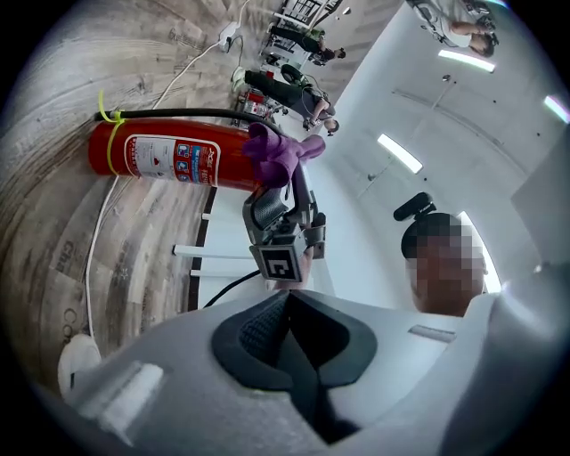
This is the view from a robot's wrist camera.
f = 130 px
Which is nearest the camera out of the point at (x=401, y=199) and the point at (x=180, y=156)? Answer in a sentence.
In this photo, of the point at (x=401, y=199) and the point at (x=180, y=156), the one closer to the camera is the point at (x=180, y=156).
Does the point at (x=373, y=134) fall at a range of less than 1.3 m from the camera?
No
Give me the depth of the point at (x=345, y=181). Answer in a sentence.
Seen from the camera, the point at (x=345, y=181) lies at a depth of 3.45 m.
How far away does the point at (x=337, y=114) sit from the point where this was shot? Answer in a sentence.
The distance from the camera to the point at (x=337, y=114) comes out to 2.77 m.
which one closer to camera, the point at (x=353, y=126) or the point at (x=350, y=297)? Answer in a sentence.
When the point at (x=353, y=126) and the point at (x=350, y=297) are compared by distance to the camera, the closer is the point at (x=350, y=297).
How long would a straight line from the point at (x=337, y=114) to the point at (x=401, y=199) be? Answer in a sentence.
The 3D distance between the point at (x=337, y=114) and the point at (x=401, y=199) comes to 2.60 m.
